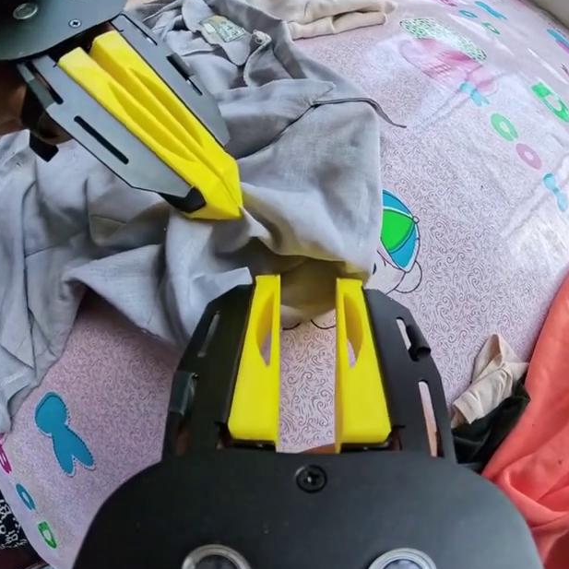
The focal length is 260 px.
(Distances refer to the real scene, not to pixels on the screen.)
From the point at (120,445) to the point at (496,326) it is 36.7 cm.
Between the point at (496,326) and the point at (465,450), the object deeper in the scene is the point at (496,326).
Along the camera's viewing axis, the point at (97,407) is 20.1 cm out.
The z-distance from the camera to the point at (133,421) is 19.6 cm.
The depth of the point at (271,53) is 20.6 cm.
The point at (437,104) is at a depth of 22.6 cm.
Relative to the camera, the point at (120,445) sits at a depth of 19.3 cm.
